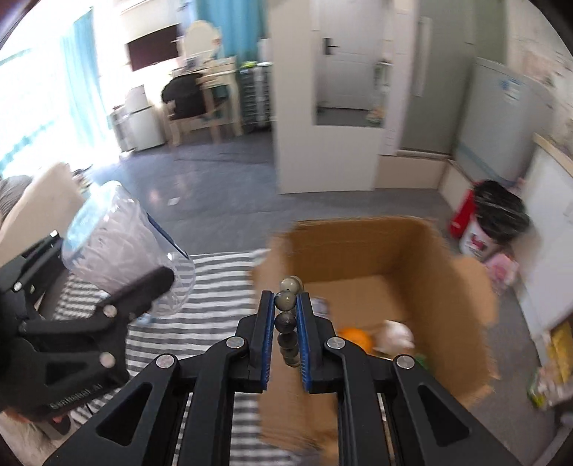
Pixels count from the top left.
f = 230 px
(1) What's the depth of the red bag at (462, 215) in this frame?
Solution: Approximately 104.6cm
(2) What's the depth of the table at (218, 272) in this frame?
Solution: Approximately 39.8cm
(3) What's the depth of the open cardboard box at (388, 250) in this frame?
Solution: Approximately 38.2cm
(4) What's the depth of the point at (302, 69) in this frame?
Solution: Approximately 89.8cm
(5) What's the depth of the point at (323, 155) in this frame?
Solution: Approximately 126.0cm
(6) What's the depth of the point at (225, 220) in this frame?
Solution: Approximately 128.8cm
